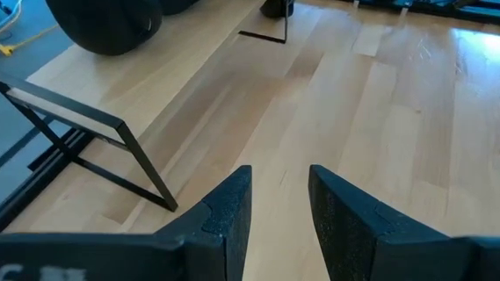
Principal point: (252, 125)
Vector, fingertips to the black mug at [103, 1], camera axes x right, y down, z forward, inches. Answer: (-6.6, -5.9, 7.3)
